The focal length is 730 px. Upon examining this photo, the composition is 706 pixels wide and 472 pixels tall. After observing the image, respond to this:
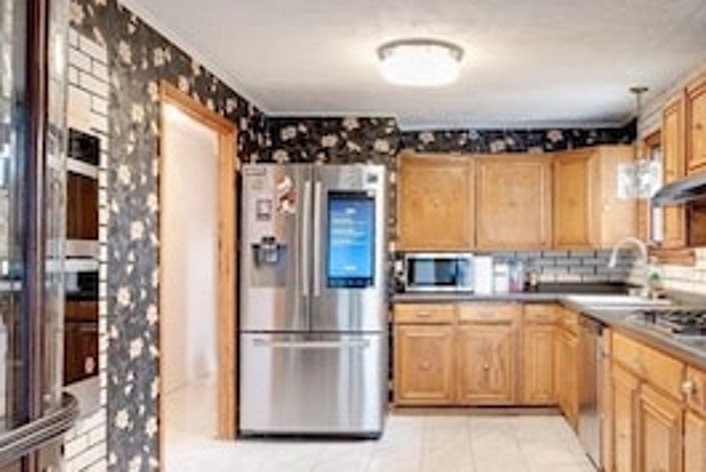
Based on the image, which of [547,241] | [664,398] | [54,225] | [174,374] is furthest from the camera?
[174,374]

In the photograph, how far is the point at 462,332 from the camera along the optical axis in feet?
17.8

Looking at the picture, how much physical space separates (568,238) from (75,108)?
3.81m

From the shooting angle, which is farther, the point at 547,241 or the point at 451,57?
the point at 547,241

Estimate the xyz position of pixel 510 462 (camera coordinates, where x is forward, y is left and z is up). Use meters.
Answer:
(4.16, -0.93, -1.32)

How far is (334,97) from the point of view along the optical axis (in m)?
5.12

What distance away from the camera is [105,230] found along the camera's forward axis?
3.21 m

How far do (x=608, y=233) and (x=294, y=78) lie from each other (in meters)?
2.55

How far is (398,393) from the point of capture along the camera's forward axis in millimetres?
5480

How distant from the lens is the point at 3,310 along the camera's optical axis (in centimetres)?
175

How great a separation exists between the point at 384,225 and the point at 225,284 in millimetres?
1112

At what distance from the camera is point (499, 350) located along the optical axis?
5.37m

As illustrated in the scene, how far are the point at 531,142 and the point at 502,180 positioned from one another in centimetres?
48

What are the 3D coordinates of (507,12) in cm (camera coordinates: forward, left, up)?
(320, -70, 98)

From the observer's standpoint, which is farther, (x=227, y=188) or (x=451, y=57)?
(x=227, y=188)

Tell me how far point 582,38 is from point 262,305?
2.58 metres

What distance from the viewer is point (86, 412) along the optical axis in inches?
119

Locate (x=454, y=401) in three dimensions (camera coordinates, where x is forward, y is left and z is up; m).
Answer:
(5.42, -0.78, -1.25)

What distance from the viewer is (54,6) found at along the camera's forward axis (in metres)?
1.87

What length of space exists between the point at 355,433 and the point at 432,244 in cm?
169

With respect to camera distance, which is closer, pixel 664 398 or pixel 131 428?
pixel 664 398

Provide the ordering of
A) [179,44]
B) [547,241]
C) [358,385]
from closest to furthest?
[179,44] < [358,385] < [547,241]

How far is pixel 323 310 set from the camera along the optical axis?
15.8ft
